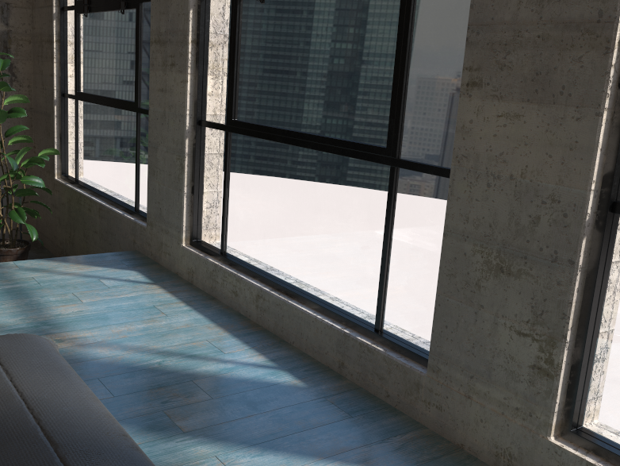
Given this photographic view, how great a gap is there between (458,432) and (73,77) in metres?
4.05

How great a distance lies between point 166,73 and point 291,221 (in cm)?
124

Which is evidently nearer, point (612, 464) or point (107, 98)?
point (612, 464)

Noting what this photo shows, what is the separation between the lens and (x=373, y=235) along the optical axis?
2535mm

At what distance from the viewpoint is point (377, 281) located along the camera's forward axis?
8.31ft

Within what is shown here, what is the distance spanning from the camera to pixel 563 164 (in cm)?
181

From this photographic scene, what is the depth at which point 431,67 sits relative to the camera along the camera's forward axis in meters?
2.25

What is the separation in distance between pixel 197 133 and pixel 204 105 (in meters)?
0.15

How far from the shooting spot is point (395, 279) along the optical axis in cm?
246

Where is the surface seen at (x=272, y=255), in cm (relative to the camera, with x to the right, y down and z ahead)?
(-17, 10, 309)

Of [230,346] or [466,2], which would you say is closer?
[466,2]

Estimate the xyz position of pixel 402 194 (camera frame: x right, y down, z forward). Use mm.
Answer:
(313, -132, 2398)

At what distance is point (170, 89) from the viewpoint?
11.9 feet

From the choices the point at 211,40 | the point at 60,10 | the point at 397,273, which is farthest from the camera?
the point at 60,10

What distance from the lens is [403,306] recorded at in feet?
7.99

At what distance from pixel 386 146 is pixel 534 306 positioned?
795 mm

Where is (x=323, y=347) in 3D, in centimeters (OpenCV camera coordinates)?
(5, 44, 271)

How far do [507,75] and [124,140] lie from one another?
2995 mm

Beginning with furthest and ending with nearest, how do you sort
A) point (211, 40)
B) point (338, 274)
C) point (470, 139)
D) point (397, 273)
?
point (211, 40), point (338, 274), point (397, 273), point (470, 139)

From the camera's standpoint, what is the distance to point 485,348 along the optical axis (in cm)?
206

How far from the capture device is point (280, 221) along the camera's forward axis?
302 cm

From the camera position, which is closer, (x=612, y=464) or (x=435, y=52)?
(x=612, y=464)

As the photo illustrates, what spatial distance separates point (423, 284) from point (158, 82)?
207 cm
